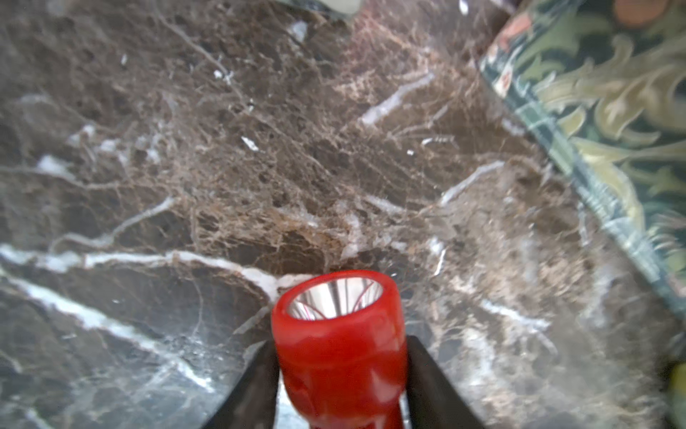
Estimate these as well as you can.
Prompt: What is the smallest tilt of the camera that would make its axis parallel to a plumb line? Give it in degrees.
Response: 13 degrees.

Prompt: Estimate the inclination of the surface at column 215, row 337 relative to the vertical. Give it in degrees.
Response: 90 degrees.

